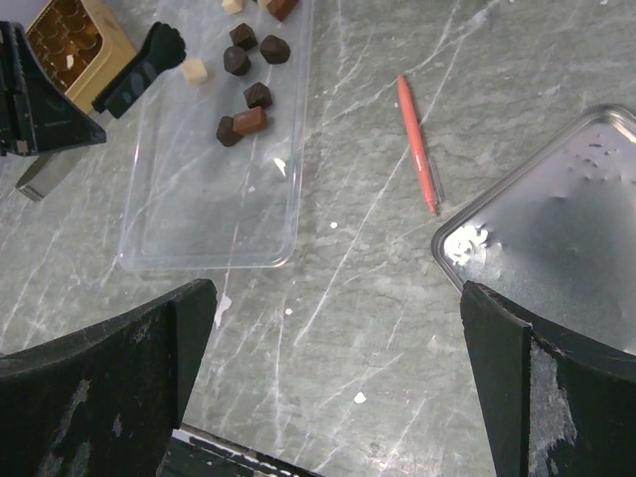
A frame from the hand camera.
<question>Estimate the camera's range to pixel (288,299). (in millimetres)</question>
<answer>428 millimetres</answer>
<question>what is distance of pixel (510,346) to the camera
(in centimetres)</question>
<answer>10 centimetres</answer>
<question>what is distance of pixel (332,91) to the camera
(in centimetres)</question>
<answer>45 centimetres</answer>
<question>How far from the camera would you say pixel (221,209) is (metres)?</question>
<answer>0.49 metres</answer>
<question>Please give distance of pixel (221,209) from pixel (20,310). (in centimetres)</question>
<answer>37 centimetres</answer>
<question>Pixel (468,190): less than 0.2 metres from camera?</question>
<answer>No</answer>
